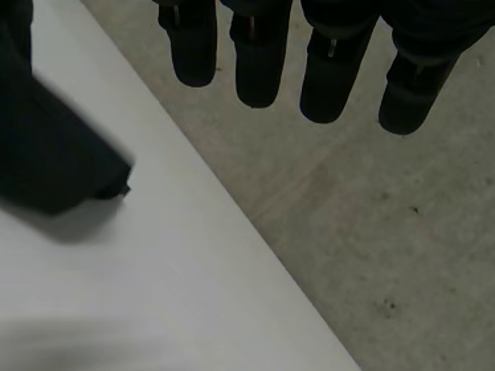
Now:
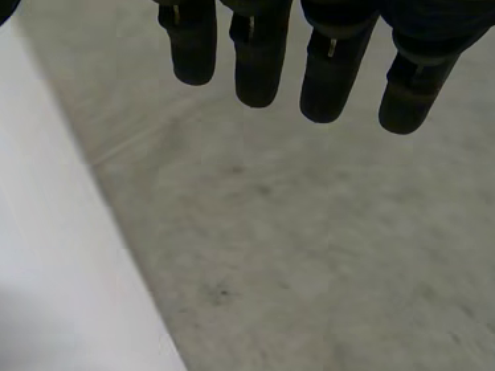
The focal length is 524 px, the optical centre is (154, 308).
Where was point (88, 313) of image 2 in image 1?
[280, 336]
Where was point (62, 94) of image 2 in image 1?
[218, 166]
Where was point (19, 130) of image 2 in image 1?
[197, 203]
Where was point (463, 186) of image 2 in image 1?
out of view
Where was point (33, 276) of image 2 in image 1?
[237, 310]
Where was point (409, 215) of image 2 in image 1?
out of view
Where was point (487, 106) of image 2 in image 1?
out of view
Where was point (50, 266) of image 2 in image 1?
[246, 302]
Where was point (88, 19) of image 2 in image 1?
[229, 102]
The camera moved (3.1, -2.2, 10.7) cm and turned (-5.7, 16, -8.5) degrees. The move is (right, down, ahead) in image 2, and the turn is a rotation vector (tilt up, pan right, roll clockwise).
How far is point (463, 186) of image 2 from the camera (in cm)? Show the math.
Match in image 1: out of view, so can't triangulate
Depth by eye: about 50.1 cm
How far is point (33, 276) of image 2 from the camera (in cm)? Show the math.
Match in image 1: (237, 310)
Lens distortion: small
Without the rotation = (237, 310) rotated by (5.7, -16, 8.5) degrees = (93, 259)
Shift in x = 93 - 33 = 60 px
Pixels from centre = 93 - 154 = -61 px
Depth = (focal length * move right - pixels from centre * move ahead) / shift = (524 * 3.1 - (-61) * 10.7) / 60 = (1624.4 - (-652.7)) / 60 = 2277.1 / 60 = 38.0 cm
